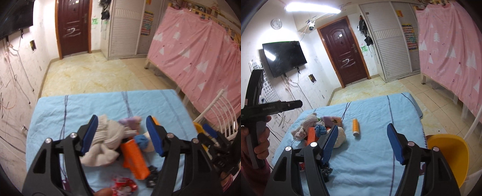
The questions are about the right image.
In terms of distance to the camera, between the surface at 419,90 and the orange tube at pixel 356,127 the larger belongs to the surface at 419,90.
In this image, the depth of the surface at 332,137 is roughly 0.09 metres.
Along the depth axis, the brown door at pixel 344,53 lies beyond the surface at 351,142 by 2.03 metres.
